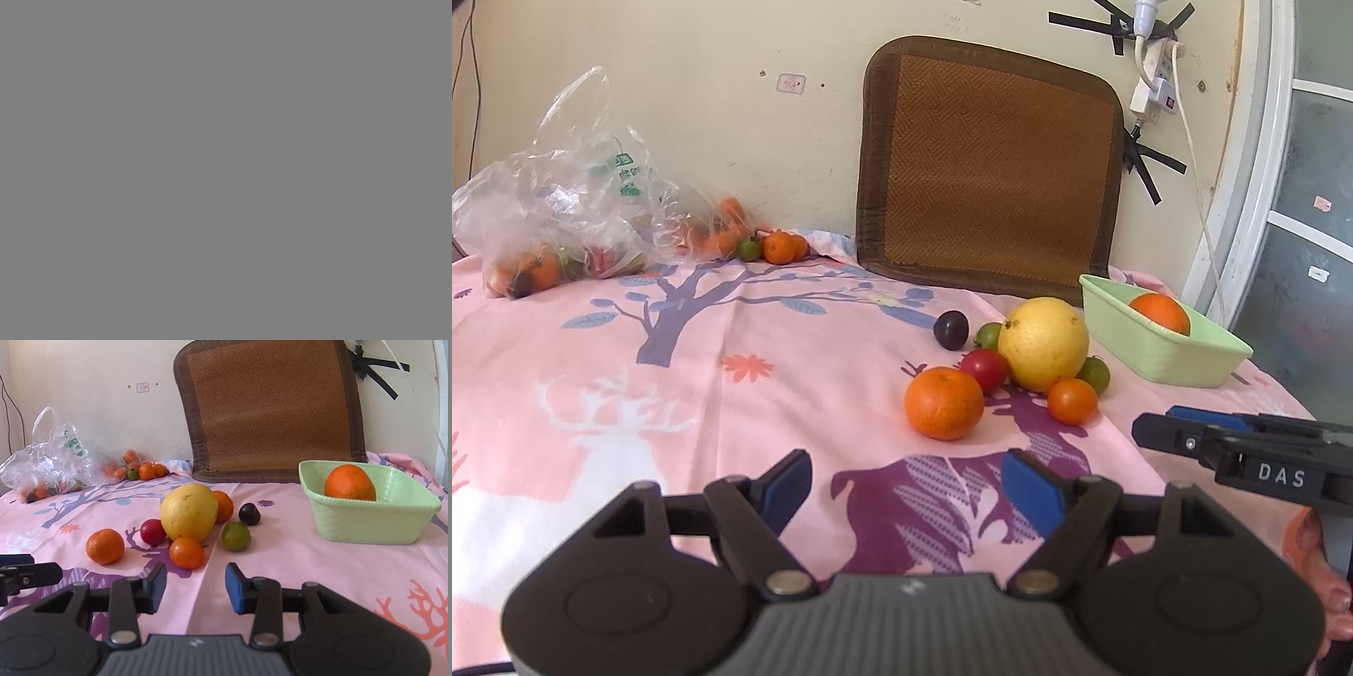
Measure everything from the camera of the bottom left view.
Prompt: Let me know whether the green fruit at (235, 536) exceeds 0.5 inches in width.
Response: yes

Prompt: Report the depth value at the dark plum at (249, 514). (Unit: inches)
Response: 10.8

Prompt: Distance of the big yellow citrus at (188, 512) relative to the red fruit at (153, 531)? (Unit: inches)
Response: 2.2

